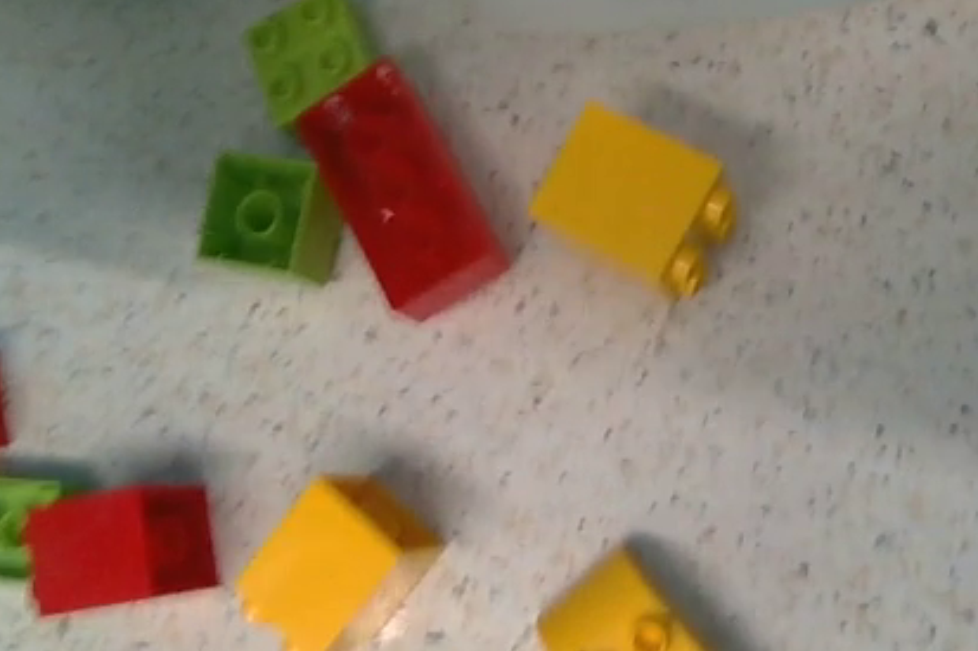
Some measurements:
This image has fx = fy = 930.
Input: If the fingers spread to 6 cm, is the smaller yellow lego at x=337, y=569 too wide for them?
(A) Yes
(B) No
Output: B
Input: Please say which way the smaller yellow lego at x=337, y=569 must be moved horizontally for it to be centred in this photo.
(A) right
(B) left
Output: A
